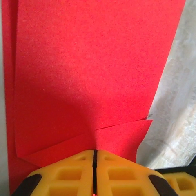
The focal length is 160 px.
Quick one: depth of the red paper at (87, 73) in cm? 7.2 cm.
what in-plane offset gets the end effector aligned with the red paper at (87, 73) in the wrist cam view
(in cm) Left 0.3 cm and up 5.1 cm.
